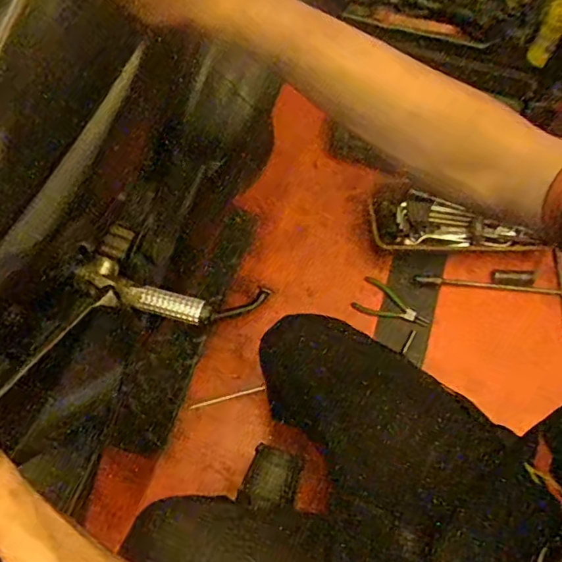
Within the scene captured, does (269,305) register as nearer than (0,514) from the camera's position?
No

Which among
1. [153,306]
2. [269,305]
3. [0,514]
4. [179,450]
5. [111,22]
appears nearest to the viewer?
[0,514]

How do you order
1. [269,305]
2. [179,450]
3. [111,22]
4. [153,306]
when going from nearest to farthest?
1. [111,22]
2. [153,306]
3. [179,450]
4. [269,305]

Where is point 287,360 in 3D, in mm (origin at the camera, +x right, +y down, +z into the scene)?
(9, 114, 747)

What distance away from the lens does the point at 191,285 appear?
3.025 ft

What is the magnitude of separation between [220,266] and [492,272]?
50.8 centimetres

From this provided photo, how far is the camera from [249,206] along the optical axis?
0.943 meters

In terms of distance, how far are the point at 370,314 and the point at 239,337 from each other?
9.57 inches

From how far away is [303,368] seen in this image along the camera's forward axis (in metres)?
0.724

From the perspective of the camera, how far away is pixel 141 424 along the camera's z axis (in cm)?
85.9

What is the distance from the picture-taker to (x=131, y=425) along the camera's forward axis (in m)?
0.855

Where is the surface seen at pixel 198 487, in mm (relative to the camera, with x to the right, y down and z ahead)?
(-132, 331, 830)

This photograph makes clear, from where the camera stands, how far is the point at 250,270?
93.3cm

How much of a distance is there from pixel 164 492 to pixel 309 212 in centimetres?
53.8

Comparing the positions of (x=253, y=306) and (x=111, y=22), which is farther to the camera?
(x=253, y=306)

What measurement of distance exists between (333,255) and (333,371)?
1.063 ft

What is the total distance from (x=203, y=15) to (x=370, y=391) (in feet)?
1.554

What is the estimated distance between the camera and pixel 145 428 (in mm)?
858

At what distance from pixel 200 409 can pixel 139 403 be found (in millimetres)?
103

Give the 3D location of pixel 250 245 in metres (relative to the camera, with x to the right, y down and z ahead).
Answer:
(-0.056, -0.065, 0.942)

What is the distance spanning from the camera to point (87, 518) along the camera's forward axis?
768 millimetres

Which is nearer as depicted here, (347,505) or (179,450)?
(347,505)

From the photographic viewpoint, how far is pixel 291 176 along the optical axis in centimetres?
95.3
